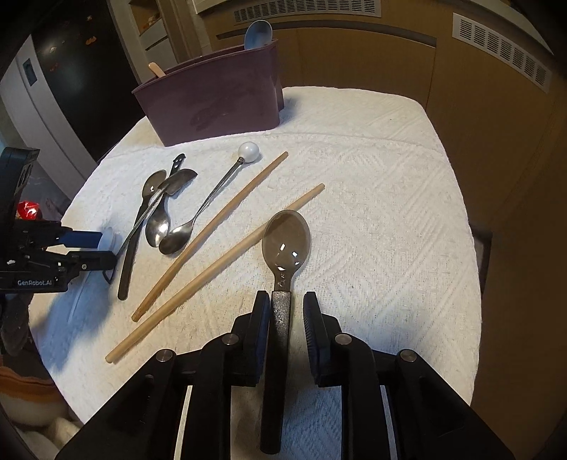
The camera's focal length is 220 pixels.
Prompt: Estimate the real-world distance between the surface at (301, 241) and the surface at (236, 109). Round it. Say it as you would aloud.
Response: Seven inches.

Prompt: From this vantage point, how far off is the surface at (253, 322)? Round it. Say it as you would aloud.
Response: Four inches.

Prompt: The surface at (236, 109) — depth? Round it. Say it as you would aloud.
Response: Nine inches.

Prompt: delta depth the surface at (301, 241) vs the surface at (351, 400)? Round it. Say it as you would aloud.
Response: Four inches.

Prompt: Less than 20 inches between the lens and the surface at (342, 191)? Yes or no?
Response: Yes.

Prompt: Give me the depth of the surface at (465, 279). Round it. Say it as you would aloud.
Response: Five inches.

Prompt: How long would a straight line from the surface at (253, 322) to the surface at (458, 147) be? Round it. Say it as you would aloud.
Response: Twenty-eight inches.

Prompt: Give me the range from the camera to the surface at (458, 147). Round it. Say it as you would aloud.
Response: Eighteen inches.

